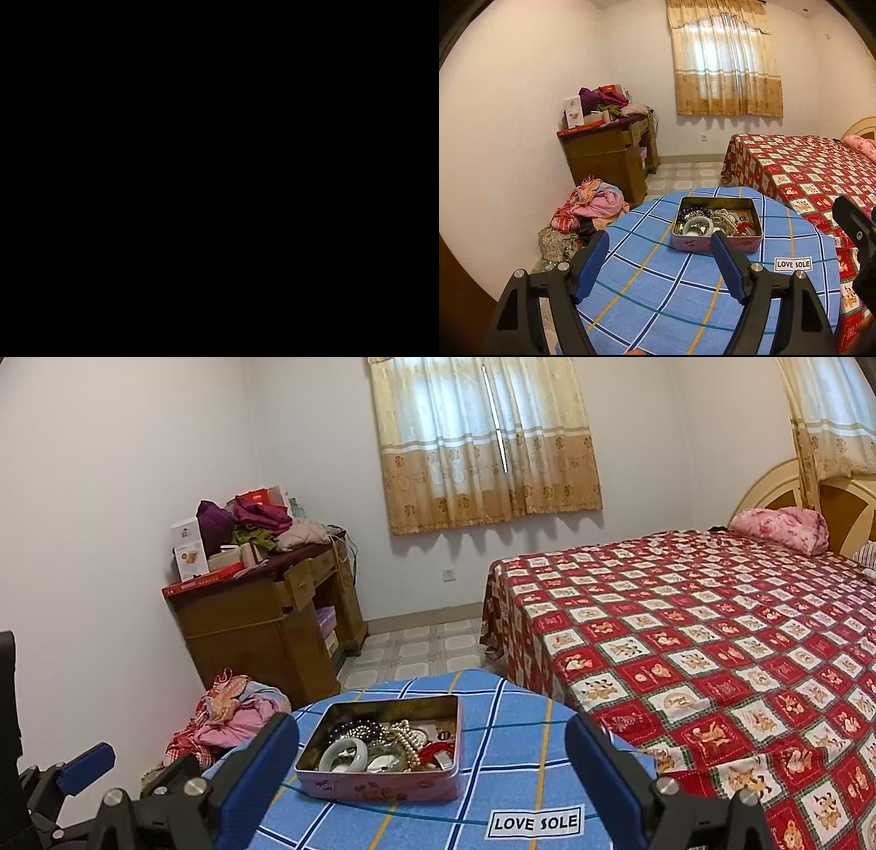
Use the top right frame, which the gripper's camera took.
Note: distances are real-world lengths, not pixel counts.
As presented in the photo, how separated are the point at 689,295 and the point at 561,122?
1.527 m

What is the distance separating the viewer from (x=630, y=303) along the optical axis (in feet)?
0.815

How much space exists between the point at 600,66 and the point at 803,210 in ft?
8.030

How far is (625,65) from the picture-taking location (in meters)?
1.813

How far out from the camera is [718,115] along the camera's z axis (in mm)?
2018

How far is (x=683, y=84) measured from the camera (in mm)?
1837

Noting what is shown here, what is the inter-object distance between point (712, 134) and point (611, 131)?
4.984ft

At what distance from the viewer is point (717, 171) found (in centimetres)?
205.1

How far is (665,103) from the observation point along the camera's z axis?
2.048 metres

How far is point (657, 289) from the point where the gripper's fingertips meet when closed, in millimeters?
213

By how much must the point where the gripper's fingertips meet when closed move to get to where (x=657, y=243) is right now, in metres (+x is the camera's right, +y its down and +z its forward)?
(-0.005, 0.096, 0.254)

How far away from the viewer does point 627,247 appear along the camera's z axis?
37.4 cm

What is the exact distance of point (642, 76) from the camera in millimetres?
1890

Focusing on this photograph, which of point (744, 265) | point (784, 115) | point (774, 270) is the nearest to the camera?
point (744, 265)

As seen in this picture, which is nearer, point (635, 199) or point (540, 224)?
point (540, 224)

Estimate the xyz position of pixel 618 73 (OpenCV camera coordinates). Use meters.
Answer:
(-0.565, -1.591, 1.889)

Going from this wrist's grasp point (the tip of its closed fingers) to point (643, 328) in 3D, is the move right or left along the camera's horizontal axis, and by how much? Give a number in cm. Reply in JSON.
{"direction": "left", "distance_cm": 2.5}

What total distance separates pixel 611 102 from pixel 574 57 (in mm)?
714

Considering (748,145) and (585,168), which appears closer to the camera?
(748,145)

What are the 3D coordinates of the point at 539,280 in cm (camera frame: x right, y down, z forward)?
(-6.2, 4.8, 6.0)

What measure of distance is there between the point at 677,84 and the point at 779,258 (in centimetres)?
216.6

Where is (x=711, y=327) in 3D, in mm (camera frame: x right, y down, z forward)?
(84, 224, 190)

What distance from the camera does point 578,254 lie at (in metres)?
0.083

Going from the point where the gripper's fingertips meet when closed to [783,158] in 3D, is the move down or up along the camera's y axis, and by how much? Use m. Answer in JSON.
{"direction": "up", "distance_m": 0.206}

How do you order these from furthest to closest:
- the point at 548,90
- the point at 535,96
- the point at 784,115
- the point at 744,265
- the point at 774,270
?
the point at 784,115 → the point at 548,90 → the point at 535,96 → the point at 774,270 → the point at 744,265

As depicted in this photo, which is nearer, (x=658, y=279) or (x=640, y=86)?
(x=658, y=279)

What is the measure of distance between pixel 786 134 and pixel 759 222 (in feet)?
7.996
